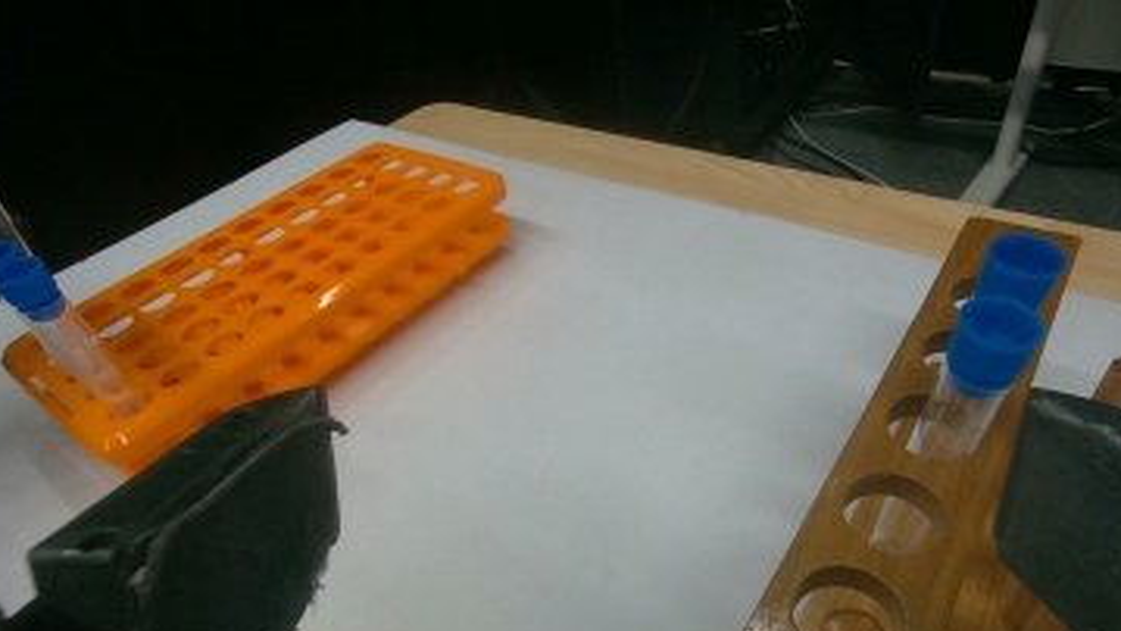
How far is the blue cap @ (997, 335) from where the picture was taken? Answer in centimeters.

14.4 centimeters.

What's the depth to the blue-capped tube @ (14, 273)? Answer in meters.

0.237 meters.

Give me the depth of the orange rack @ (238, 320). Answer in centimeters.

31.9 centimeters.

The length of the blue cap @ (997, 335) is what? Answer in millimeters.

22 millimeters.

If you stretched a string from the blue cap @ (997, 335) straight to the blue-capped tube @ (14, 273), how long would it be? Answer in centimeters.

30.6 centimeters.

